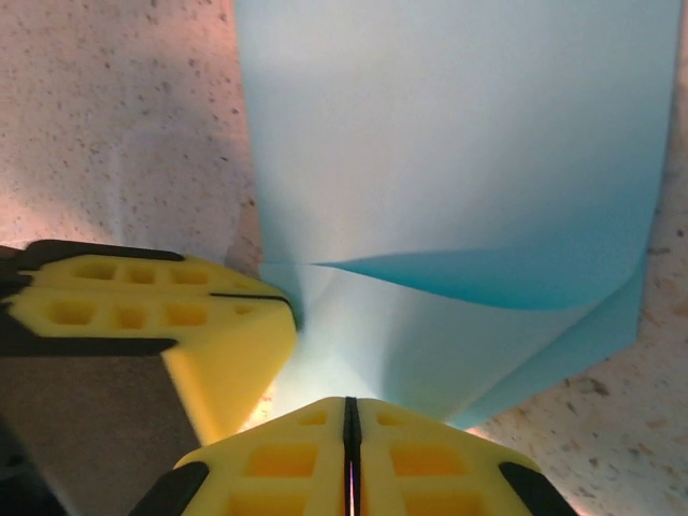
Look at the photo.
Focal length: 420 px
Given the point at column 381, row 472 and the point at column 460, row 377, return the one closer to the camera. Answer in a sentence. That's the point at column 381, row 472.
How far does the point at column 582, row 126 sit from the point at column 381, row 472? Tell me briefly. roughly 2.6 in
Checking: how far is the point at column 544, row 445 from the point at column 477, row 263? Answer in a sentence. I'd say 1.6 in.
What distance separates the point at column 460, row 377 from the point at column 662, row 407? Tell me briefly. Estimated: 1.5 in.
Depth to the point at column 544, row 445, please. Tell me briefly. Depth: 3.4 in.
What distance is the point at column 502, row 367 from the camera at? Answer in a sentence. The camera is 3.5 in from the point at column 502, row 367.
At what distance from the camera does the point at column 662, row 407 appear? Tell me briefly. 2.9 in or so.
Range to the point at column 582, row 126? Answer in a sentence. I'd say 2.9 in.
